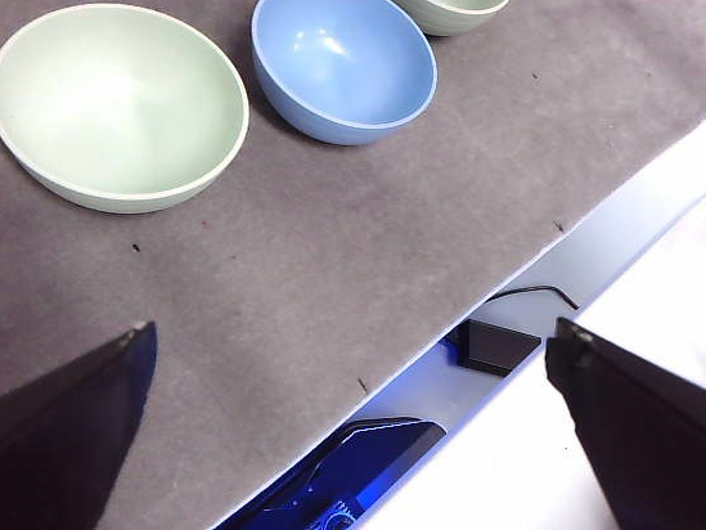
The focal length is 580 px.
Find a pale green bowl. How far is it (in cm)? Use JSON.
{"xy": [118, 106], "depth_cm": 38.2}
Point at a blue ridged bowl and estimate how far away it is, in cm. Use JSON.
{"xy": [343, 57], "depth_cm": 47.2}
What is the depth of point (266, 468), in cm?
31.5
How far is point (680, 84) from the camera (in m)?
0.64
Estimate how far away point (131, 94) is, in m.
0.39
